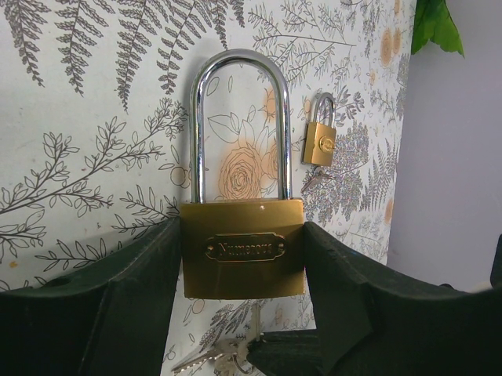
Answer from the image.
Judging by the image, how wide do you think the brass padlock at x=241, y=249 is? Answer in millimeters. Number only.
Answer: 47
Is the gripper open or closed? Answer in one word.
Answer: Open
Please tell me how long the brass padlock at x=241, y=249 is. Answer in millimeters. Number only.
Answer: 114
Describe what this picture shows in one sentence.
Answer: A dark gripper is at a brass padlock with a long silver shackle, on a white surface printed with ferns and flowers, with a smaller padlock and what looks like a bunch of keys nearby.
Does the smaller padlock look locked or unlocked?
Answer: The smaller padlock looks locked, with its shackle down in the body.
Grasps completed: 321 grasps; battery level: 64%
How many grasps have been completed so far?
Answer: 321 grasps have been completed so far.
